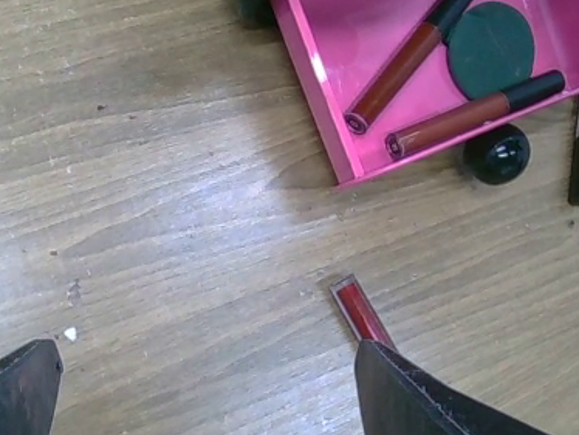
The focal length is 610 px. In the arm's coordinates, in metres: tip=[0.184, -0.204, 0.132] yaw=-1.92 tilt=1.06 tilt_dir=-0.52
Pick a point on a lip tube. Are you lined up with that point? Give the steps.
Lip tube: pixel (438, 22)
Spot straight below the gripper: (138, 368)
Error right in the image ≈ 0.138 m
Error up in the image ≈ 0.167 m
Image right, in the arm's axes = (cos(yaw), sin(yaw)) = (cos(-1.92), sin(-1.92)) = (-0.342, -0.940)
Image up, in the arm's axes = (-sin(yaw), cos(yaw)) = (0.940, -0.342)
Move = error right × image right + error up × image up = 0.138 × (-0.342, -0.940) + 0.167 × (0.940, -0.342) = (0.110, -0.187) m
Goal = tip + move = (0.184, -0.204) + (0.110, -0.187) = (0.294, -0.391) m
Distance to move = √(0.110² + (-0.187)²) = 0.217 m
Lined up (within 0.02 m)? 0.217 ≥ 0.02, so no
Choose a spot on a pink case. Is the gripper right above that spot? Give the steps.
Pink case: pixel (346, 10)
Spot straight below the gripper: (138, 368)
Error right in the image ≈ 0.094 m
Error up in the image ≈ 0.174 m
Image right, in the arm's axes = (cos(yaw), sin(yaw)) = (cos(-1.92), sin(-1.92)) = (-0.342, -0.940)
Image up, in the arm's axes = (-sin(yaw), cos(yaw)) = (0.940, -0.342)
Move = error right × image right + error up × image up = 0.094 × (-0.342, -0.940) + 0.174 × (0.940, -0.342) = (0.131, -0.148) m
Goal = tip + move = (0.184, -0.204) + (0.131, -0.148) = (0.315, -0.352) m
Distance to move = √(0.131² + (-0.148)²) = 0.198 m
Lined up (within 0.02 m)? 0.198 ≥ 0.02, so no
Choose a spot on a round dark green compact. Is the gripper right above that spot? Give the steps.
Round dark green compact: pixel (491, 45)
Spot straight below the gripper: (138, 368)
Error right in the image ≈ 0.173 m
Error up in the image ≈ 0.165 m
Image right, in the arm's axes = (cos(yaw), sin(yaw)) = (cos(-1.92), sin(-1.92)) = (-0.342, -0.940)
Image up, in the arm's axes = (-sin(yaw), cos(yaw)) = (0.940, -0.342)
Move = error right × image right + error up × image up = 0.173 × (-0.342, -0.940) + 0.165 × (0.940, -0.342) = (0.096, -0.219) m
Goal = tip + move = (0.184, -0.204) + (0.096, -0.219) = (0.280, -0.423) m
Distance to move = √(0.096² + (-0.219)²) = 0.239 m
Lined up (within 0.02 m)? 0.239 ≥ 0.02, so no
